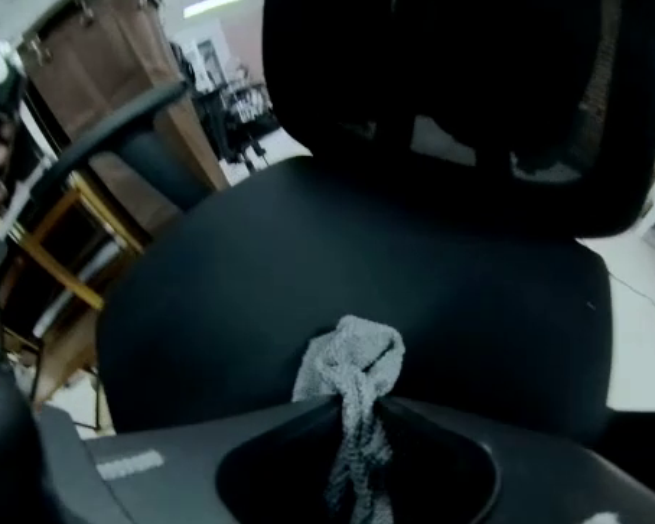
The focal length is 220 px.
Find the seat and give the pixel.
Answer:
(264, 277)

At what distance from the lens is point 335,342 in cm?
10.8

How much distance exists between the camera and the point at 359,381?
0.094 metres

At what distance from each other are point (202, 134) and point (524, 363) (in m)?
0.964

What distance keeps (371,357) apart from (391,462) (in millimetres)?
54

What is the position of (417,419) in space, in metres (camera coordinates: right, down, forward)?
(0.031, 0.057, 0.062)

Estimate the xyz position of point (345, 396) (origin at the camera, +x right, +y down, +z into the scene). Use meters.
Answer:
(0.007, 0.062, 0.090)

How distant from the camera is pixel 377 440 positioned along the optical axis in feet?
0.270

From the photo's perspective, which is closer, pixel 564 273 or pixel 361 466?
pixel 361 466

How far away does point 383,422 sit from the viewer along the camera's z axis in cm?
8.4

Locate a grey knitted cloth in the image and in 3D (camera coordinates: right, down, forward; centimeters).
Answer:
(354,357), at (1.3, 4.9, 10.5)

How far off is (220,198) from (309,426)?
34.5 cm

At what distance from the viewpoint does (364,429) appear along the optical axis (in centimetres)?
8.4

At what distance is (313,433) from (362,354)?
0.154ft

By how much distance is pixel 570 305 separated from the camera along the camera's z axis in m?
0.100

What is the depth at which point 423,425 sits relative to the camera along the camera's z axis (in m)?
0.058

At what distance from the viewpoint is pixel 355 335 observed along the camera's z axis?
109 mm
